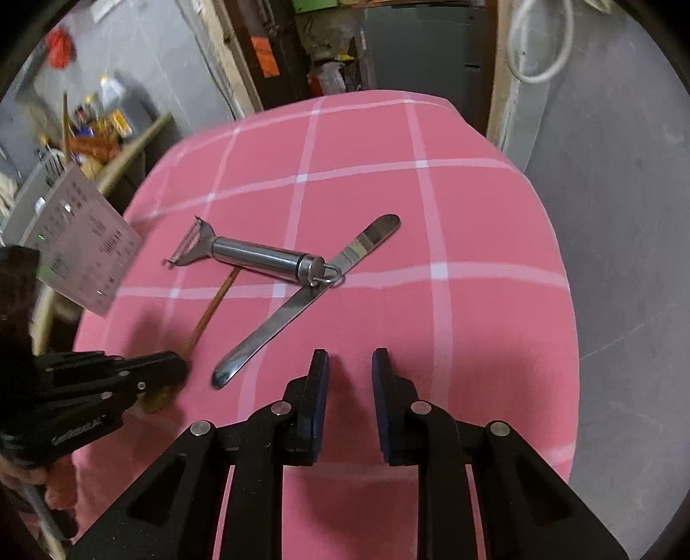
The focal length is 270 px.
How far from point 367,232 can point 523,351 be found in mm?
115

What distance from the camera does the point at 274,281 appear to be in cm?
16.7

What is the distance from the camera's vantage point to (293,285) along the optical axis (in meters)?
0.162

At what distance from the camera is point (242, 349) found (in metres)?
0.146

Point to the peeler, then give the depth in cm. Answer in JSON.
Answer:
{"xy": [258, 256], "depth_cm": 16.2}

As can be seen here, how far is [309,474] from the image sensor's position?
10.4 cm

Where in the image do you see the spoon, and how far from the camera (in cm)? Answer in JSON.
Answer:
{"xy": [276, 327], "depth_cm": 14.9}

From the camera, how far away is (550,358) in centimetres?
10.3

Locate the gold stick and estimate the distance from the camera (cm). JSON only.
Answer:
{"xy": [211, 310], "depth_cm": 16.5}

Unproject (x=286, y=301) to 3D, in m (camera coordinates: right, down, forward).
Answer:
(-0.036, 0.007, 0.157)

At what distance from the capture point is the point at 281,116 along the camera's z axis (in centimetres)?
26.4

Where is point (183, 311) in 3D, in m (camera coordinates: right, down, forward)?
(-0.122, 0.016, 0.172)

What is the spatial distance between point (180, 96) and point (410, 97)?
25.19 inches

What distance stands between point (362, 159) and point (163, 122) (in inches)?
26.75

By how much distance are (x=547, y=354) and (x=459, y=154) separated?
176mm

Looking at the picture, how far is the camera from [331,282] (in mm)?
154

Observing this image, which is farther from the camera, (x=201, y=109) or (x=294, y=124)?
(x=201, y=109)

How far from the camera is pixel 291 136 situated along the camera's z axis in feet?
0.801

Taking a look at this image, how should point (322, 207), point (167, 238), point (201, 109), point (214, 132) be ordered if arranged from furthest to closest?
point (201, 109) → point (214, 132) → point (167, 238) → point (322, 207)

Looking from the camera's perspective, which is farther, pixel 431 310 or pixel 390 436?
pixel 431 310
